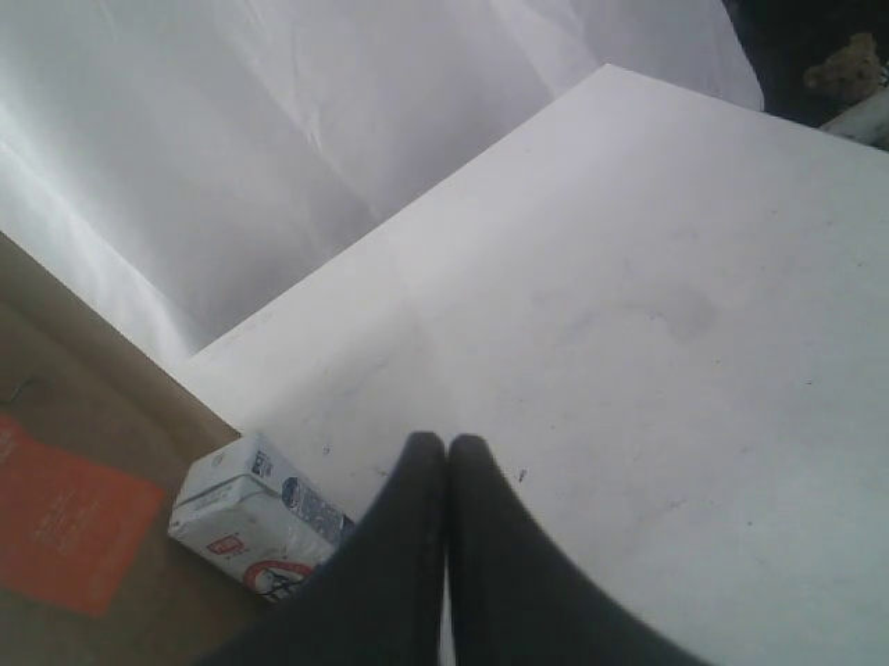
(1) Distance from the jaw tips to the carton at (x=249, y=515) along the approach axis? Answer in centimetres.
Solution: Approximately 15.3 centimetres.
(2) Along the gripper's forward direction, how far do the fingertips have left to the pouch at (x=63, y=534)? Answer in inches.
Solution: Approximately 5.5 inches.
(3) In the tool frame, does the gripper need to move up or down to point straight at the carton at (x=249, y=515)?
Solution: Down.
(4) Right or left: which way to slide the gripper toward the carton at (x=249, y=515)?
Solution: Left.
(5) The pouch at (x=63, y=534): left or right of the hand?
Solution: Left.
